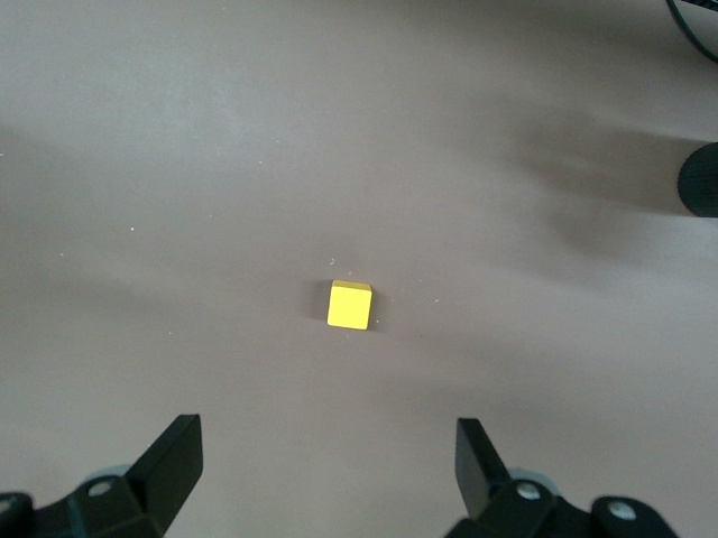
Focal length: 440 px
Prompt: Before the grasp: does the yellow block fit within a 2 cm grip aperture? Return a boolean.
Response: False

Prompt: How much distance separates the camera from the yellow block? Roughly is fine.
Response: It's 53 cm away.

